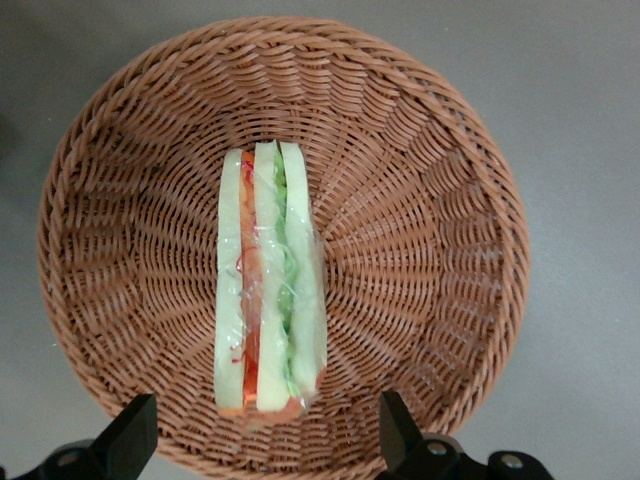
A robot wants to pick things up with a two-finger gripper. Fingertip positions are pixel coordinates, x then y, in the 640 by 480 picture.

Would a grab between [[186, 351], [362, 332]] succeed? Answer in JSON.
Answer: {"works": true}

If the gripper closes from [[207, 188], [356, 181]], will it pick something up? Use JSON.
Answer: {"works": false, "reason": "off_balance"}

